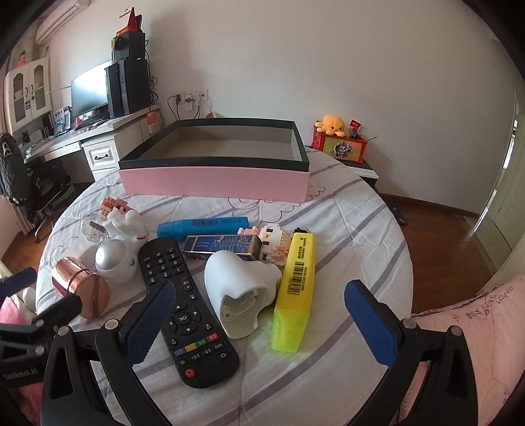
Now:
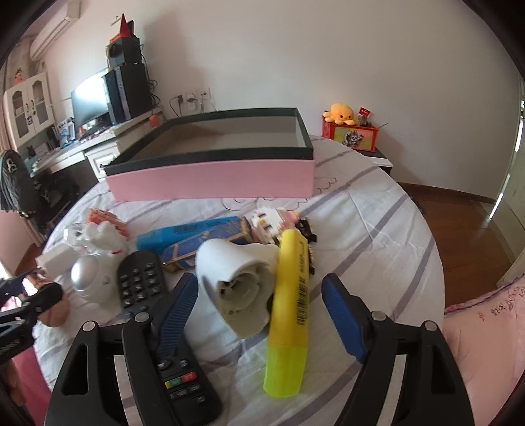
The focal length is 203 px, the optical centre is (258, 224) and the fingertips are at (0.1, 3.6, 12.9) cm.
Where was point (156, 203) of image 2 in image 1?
[168, 198]
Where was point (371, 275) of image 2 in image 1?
[350, 265]
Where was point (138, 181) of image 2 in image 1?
[150, 177]
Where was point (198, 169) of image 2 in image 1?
[207, 172]
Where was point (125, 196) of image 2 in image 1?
[137, 189]
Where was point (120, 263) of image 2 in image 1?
[140, 249]
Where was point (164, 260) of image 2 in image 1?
[183, 248]
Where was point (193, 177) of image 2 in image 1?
[204, 178]
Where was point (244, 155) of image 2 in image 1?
[248, 163]
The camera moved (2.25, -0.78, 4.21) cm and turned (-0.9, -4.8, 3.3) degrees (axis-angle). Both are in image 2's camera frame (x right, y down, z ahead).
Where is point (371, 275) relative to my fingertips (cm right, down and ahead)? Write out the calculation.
Match in image 1: (350, 265)
Lens distortion: too large to triangulate
Estimated depth ≈ 13.9 cm
Right of the camera ≈ 9.0 cm
Down from the camera ≈ 4.1 cm
Offset = (right, down, depth) - fingertips = (9.0, 4.1, 13.9) - (0.1, 3.6, 12.9) = (8.9, 0.5, 1.0) cm
Between the fingers? no
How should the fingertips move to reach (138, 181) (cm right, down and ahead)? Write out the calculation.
Match in image 1: (150, 177)
Lens distortion: too large to triangulate
Estimated depth ≈ 22.7 cm
Right of the camera ≈ -15.6 cm
Down from the camera ≈ -5.6 cm
Offset = (right, down, depth) - fingertips = (-15.6, -5.6, 22.7) - (0.1, 3.6, 12.9) = (-15.7, -9.2, 9.8) cm
Between the fingers? no
